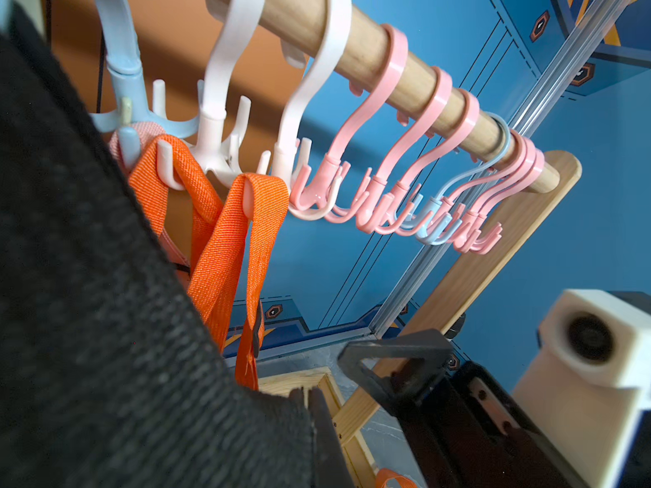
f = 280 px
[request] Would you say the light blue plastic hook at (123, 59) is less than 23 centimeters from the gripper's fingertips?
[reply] yes
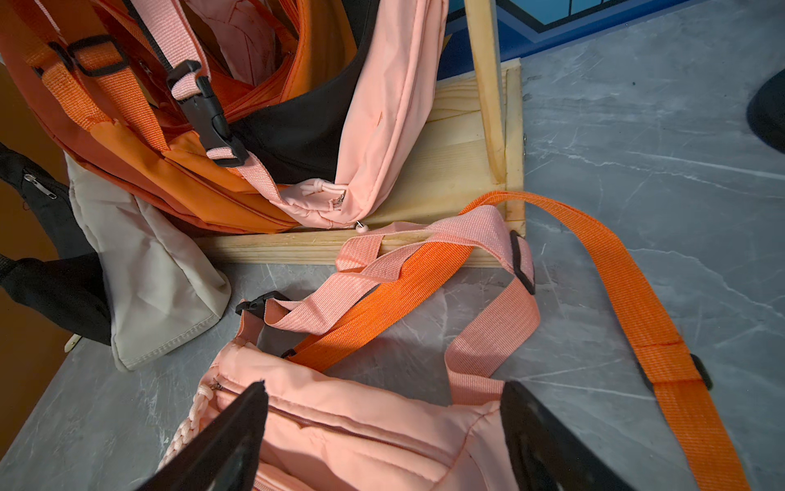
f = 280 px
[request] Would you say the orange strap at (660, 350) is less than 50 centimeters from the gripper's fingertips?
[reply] yes
